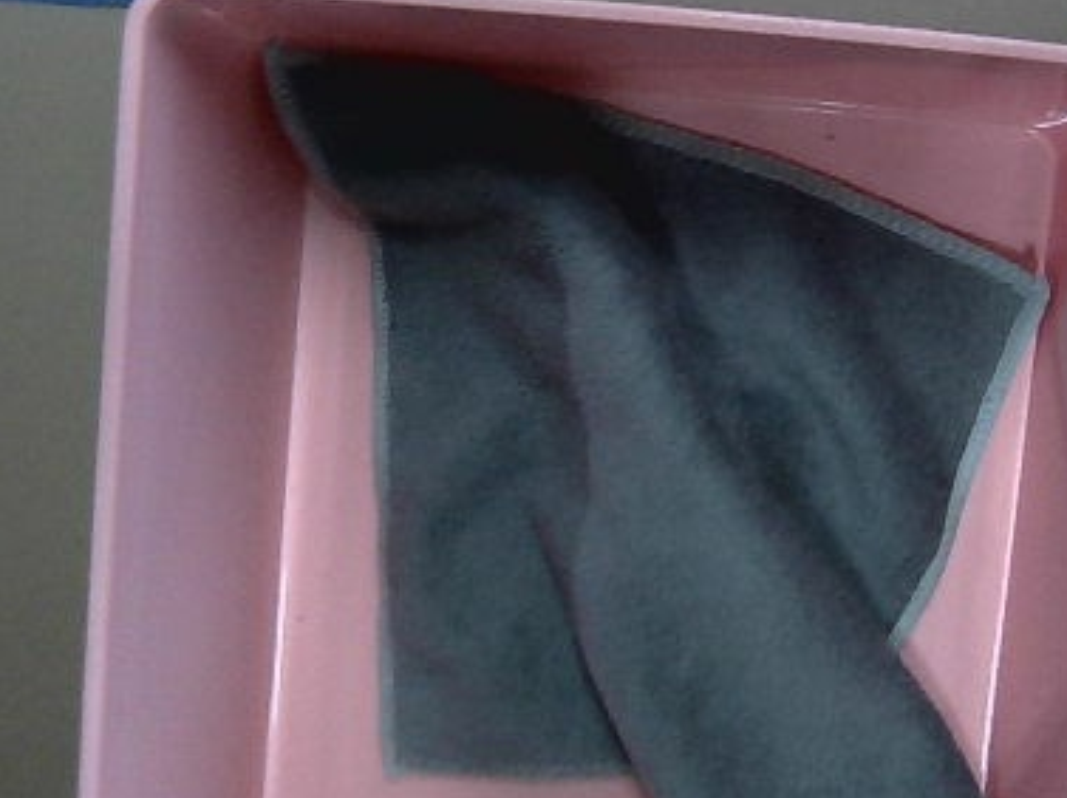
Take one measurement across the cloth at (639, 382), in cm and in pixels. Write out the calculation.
Real span: about 19.9 cm
Endpoints: (570, 774), (683, 133)
Apparent span = sqrt((683 - 570)^2 + (774 - 133)^2) = 651 px
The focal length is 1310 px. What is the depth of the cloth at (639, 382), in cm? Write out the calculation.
Distance from the camera = focal length * real span / apparent span = 1310 * 19.9 / 651 = 40.0 cm
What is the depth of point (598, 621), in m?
0.37
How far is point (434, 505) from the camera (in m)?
0.40
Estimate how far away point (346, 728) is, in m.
0.40
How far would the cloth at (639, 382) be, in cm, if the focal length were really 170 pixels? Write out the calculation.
Distance from the camera = focal length * real span / apparent span = 170 * 19.9 / 651 = 5.2 cm
